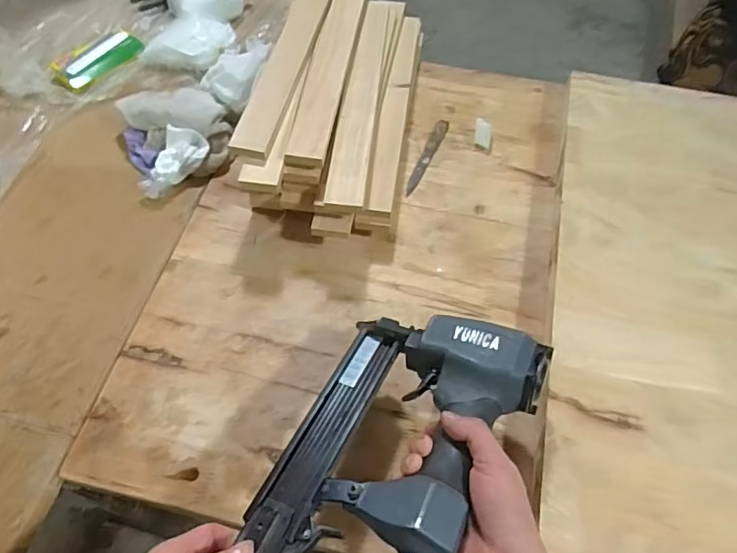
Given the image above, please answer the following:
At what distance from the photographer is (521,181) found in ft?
2.27

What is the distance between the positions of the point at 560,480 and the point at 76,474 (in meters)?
0.43

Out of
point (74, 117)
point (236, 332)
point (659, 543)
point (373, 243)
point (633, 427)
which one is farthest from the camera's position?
point (74, 117)

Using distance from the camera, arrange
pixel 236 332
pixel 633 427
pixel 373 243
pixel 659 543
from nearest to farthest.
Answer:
pixel 659 543
pixel 633 427
pixel 236 332
pixel 373 243

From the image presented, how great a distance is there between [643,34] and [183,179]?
7.003ft

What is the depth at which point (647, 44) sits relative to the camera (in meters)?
2.15

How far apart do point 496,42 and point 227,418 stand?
1.90 metres

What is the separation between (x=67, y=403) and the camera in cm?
53.8

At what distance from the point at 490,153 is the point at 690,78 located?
374 millimetres

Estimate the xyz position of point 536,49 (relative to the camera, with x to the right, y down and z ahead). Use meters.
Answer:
(0.624, -0.841, 2.021)

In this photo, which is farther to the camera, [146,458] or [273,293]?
[273,293]

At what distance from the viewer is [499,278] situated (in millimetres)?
621

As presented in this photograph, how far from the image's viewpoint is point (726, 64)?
0.77m

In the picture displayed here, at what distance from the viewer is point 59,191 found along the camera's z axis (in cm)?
68.7

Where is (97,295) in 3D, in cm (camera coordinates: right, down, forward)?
(-30.3, 2.1, 61.0)

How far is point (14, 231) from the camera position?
2.138 ft

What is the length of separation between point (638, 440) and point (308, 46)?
22.12 inches

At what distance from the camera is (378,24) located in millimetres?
726

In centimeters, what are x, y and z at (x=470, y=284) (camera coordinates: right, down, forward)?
(11.3, 0.9, 60.7)

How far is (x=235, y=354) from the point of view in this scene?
56.2 centimetres

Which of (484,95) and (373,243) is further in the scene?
(484,95)

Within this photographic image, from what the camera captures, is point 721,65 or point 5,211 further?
point 721,65

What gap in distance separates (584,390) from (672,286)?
6.74 inches
